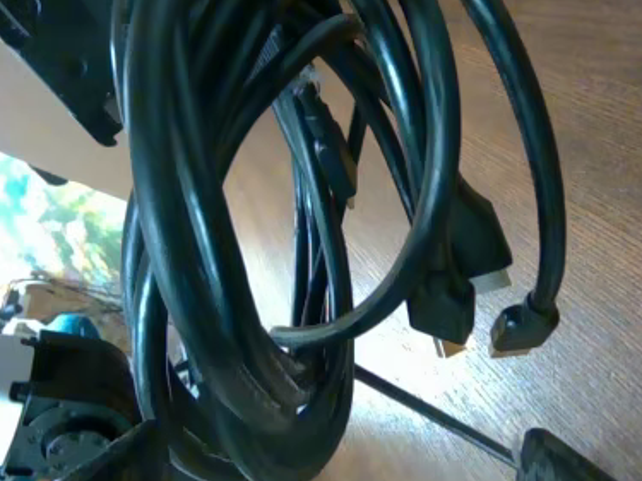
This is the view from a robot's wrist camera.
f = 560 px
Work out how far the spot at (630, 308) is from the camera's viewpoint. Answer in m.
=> Around 0.222 m
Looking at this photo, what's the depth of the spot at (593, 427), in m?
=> Around 0.217 m
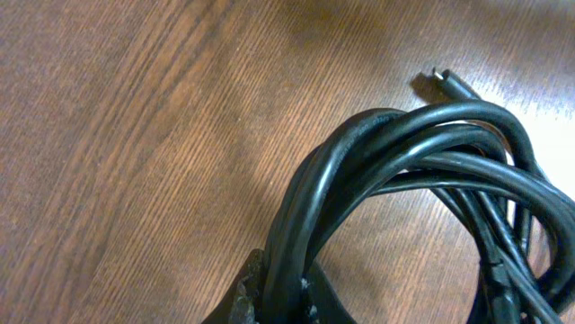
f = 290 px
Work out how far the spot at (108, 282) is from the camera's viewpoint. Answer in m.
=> Around 0.154 m
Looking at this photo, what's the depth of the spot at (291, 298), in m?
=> Around 0.075 m
